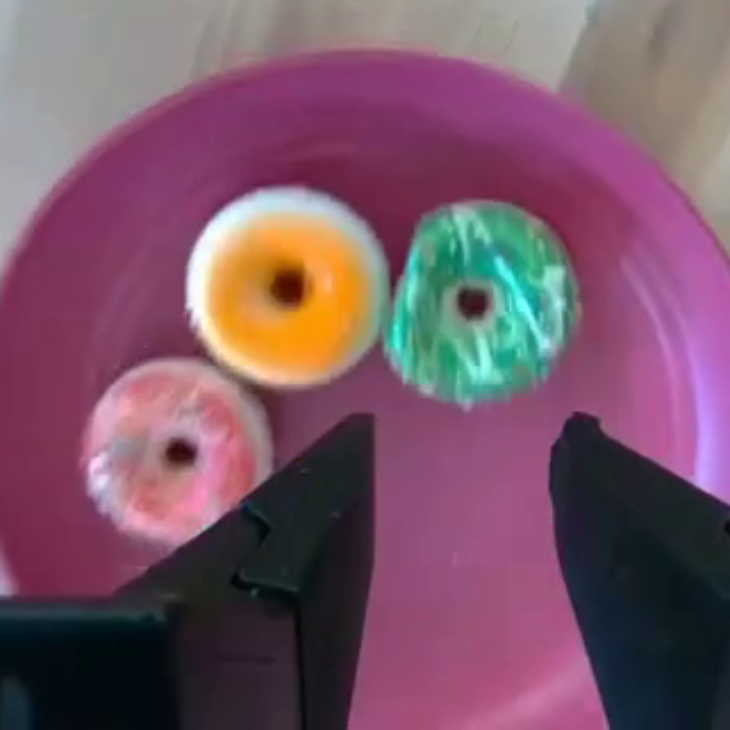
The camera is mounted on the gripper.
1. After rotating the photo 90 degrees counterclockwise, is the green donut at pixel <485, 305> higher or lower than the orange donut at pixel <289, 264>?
higher
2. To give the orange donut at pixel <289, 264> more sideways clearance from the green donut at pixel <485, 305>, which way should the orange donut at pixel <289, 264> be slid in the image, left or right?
left
